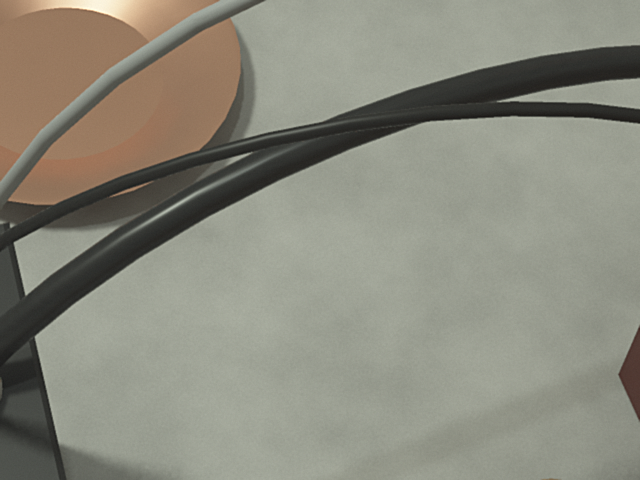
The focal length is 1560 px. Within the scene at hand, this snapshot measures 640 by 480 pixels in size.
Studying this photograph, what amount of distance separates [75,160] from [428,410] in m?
0.188

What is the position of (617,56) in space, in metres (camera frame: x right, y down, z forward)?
(0.090, -0.055, 0.471)

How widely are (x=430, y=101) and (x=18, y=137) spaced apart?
286mm

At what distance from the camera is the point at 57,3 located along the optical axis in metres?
0.724

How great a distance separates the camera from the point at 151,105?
2.277 feet

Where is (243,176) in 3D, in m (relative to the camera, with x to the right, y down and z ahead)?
(-0.021, -0.018, 0.431)

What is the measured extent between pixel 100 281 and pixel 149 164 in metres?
0.234

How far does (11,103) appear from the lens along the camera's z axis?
0.690m

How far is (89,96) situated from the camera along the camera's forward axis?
12.96 inches

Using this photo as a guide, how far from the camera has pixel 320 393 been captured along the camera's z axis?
620 mm

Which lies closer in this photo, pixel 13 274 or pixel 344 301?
pixel 13 274

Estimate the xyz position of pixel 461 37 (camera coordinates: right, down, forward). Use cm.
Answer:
(6.7, -9.5, 73.4)

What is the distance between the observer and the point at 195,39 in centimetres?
70.7

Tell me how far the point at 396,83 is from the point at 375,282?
0.110 m

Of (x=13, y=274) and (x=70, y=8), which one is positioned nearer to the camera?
(x=13, y=274)

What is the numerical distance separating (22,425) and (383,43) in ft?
1.122

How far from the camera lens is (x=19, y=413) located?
0.443m

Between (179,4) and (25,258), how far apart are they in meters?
0.147

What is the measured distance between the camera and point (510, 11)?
0.746m

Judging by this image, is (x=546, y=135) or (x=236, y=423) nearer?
(x=236, y=423)

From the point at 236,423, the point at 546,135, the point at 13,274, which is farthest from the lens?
the point at 546,135

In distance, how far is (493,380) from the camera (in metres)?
0.628

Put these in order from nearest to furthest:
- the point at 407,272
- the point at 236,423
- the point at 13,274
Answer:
the point at 13,274 → the point at 236,423 → the point at 407,272
